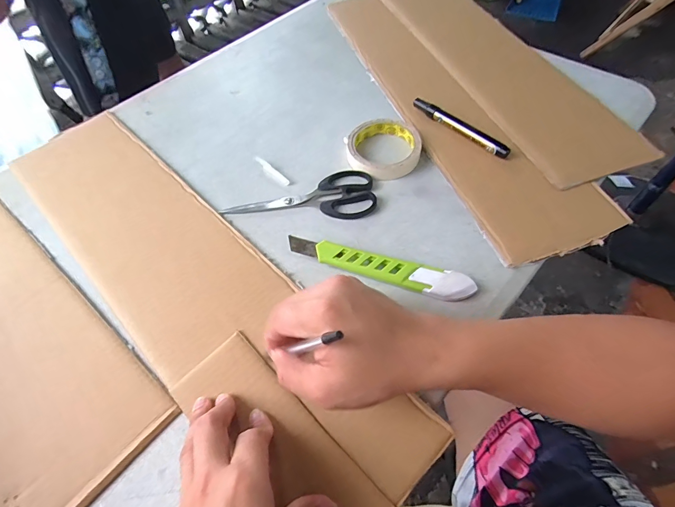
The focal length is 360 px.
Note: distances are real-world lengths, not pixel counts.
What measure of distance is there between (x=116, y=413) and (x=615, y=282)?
1434 millimetres

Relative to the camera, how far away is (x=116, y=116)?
53.7 centimetres

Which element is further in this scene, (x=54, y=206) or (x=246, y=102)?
(x=246, y=102)

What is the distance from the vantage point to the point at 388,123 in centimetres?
48.3

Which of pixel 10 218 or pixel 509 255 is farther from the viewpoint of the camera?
pixel 10 218

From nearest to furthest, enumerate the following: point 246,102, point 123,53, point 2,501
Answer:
1. point 2,501
2. point 246,102
3. point 123,53

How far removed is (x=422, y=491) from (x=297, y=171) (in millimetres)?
870

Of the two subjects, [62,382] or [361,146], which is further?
[361,146]

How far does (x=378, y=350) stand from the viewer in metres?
0.234

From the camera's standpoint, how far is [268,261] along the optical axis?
38.3 cm

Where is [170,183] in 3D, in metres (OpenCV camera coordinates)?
(-0.208, -0.087, 0.454)

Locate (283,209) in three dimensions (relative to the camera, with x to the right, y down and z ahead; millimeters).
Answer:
(-64, -51, 429)

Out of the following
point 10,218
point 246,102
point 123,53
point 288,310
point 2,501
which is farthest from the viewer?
point 123,53

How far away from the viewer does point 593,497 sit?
40.7cm

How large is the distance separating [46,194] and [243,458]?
43.4 centimetres

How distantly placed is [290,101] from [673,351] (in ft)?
1.646

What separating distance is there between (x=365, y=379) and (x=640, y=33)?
277.0 centimetres

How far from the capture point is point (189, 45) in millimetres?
2354

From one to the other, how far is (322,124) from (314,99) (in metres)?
0.060

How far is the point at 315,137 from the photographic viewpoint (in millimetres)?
490

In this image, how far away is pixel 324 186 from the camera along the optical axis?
43.7 centimetres

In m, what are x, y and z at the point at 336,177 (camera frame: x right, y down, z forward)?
(-0.002, -0.092, 0.446)

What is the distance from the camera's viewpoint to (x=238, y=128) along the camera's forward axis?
512mm
